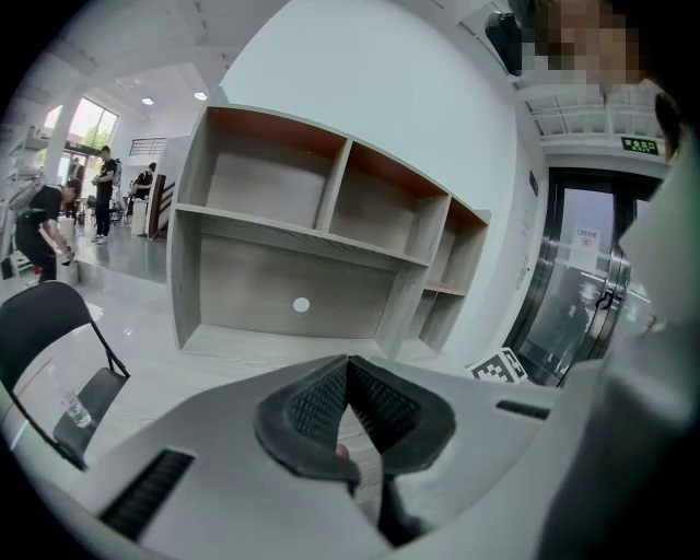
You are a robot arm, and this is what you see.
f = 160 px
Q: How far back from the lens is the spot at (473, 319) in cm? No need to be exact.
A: 91
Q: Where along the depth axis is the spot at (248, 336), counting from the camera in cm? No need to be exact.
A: 44
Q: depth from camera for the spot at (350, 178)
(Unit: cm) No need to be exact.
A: 43
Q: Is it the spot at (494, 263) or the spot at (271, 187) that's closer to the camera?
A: spot at (271, 187)
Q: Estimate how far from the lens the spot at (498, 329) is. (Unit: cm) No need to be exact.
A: 121
